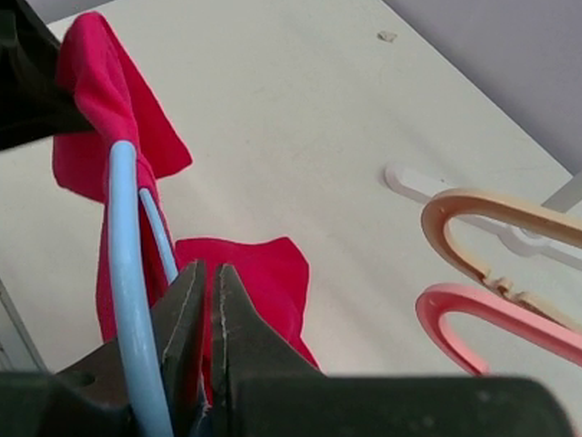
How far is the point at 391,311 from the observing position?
0.66 meters

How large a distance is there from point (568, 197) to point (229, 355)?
0.64 meters

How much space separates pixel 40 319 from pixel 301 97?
45.1cm

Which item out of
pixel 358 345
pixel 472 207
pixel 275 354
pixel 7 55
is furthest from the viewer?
pixel 358 345

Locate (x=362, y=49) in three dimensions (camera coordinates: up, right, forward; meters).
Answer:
(0.255, 0.107, 0.863)

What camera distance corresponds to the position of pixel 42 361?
0.56 m

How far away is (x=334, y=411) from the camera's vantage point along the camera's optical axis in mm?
33

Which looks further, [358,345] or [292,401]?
[358,345]

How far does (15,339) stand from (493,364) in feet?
1.70

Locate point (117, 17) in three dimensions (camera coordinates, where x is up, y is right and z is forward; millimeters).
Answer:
(297, -257, 808)

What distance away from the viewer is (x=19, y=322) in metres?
0.57

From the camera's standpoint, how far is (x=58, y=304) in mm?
586

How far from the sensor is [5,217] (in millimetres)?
622

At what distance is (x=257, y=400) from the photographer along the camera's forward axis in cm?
3.3

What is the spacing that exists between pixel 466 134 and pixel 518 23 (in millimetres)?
158

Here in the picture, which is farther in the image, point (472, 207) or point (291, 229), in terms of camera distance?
point (291, 229)

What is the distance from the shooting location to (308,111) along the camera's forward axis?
783 millimetres
